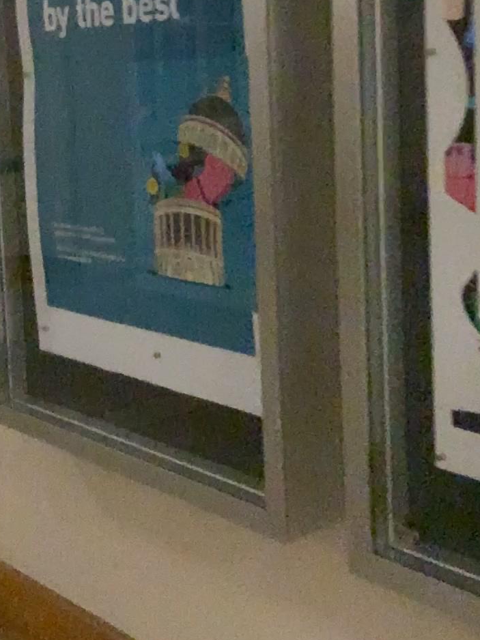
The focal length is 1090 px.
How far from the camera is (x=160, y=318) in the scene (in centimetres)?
237

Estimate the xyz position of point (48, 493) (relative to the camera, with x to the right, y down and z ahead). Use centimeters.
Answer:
(-52, 46, 299)

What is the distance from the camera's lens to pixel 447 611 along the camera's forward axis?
1.90 metres

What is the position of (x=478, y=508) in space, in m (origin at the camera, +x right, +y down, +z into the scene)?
(0.38, 0.30, 1.82)

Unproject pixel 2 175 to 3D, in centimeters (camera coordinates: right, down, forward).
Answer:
(-59, -35, 266)

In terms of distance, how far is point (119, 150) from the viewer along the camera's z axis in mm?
2368

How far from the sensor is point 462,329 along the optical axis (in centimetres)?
177

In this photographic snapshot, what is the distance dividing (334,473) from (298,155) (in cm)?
57

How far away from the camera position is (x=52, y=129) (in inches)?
99.4

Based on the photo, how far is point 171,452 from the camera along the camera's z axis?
2.34m

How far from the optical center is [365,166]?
1811 mm

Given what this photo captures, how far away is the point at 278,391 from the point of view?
6.74ft

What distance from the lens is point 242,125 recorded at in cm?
206
